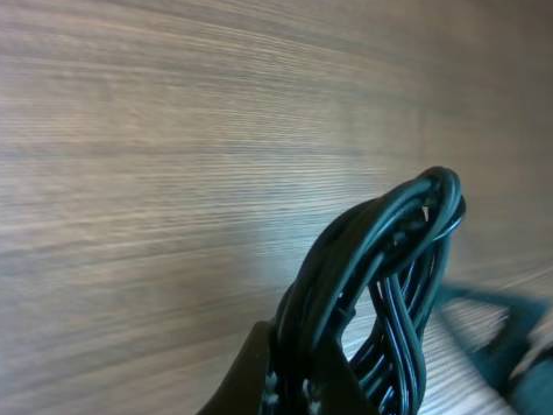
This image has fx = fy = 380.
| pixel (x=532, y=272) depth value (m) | 0.502 |
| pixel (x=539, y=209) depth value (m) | 0.527 |
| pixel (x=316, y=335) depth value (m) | 0.085 |
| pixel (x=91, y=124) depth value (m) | 0.242 |
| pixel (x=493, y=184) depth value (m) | 0.469 |
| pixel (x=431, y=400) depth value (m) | 0.377 |
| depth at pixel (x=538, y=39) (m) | 0.575 |
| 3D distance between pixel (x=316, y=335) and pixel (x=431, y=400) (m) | 0.369 |
